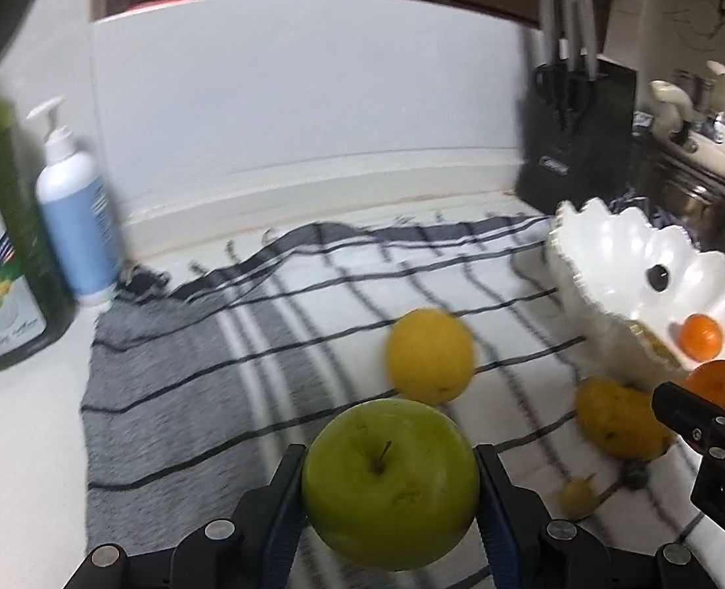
Taking the spot at pixel <129, 452> as the reference, the spot at pixel <282, 352> is farther away by 3.0 inches.
The difference in camera distance, the spot at pixel <218, 176> minus the spot at pixel <689, 407>, is 10.5 inches.
The z-distance from the camera to the spot at pixel <489, 471> is 3.5 inches.
Looking through the camera, the spot at pixel <328, 181> is about 16.9 inches away.
The Euclidean distance from the spot at pixel <689, 407> to the spot at pixel <225, 469> measures 9.1 inches.
In camera coordinates, the spot at pixel <225, 469> has a depth of 8.0 inches.
